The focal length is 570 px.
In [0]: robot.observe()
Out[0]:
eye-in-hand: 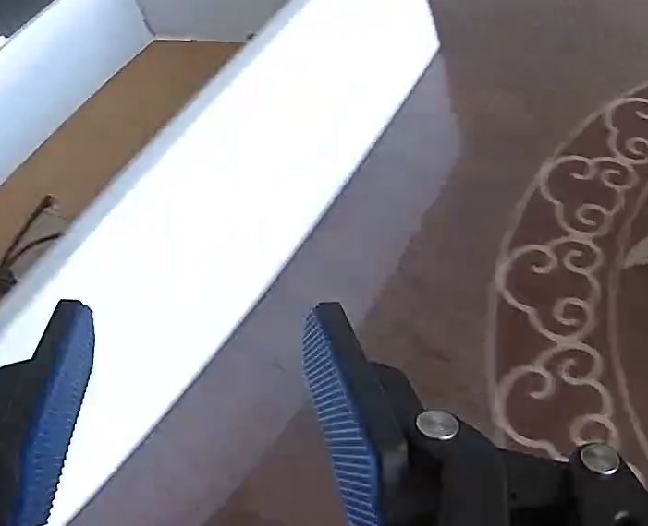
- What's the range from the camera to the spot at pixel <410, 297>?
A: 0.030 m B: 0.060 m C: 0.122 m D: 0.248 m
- D: 0.248 m
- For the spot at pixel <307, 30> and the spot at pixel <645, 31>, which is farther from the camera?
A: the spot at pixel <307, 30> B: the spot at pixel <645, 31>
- B: the spot at pixel <645, 31>
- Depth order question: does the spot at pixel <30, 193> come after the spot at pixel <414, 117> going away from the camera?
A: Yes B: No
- A: Yes
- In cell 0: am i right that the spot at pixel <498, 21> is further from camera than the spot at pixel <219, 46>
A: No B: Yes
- A: No
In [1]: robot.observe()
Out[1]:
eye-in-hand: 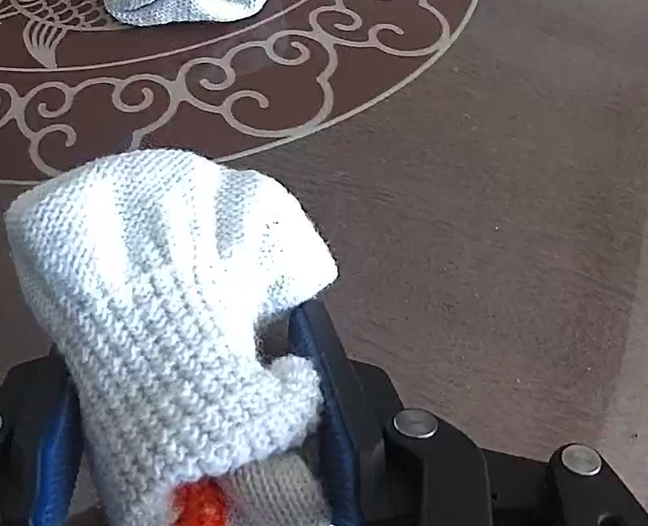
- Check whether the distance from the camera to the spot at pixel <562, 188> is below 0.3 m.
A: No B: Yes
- B: Yes
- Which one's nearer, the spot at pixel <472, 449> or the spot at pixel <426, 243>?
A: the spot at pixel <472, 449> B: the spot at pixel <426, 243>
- A: the spot at pixel <472, 449>
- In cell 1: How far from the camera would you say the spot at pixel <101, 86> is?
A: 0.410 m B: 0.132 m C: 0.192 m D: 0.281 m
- C: 0.192 m
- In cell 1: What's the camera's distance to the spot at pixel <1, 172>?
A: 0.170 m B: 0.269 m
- A: 0.170 m
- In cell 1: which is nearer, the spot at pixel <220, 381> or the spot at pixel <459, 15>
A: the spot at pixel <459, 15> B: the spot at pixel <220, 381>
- B: the spot at pixel <220, 381>
